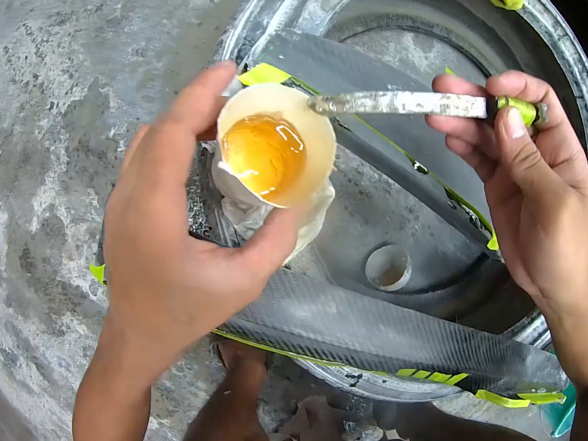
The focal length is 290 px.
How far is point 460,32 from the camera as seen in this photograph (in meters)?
0.417

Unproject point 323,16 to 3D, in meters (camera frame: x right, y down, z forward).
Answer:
(0.025, -0.192, 0.224)

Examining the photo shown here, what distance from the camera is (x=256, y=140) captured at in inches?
7.52

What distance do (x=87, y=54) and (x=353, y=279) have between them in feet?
2.244

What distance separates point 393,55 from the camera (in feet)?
1.487

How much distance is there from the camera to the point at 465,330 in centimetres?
26.8

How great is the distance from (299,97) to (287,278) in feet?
0.476

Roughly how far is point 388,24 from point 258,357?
2.006ft

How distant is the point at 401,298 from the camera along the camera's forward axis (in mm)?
505

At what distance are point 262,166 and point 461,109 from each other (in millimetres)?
131

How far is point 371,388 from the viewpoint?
0.290 m

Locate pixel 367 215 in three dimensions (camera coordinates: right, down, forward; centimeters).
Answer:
(13.0, -0.9, 50.5)

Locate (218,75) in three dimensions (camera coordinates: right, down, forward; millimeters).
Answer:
(-34, -65, 115)

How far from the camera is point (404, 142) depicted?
0.208 metres

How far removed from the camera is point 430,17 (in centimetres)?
41.1

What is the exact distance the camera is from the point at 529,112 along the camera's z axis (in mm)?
116
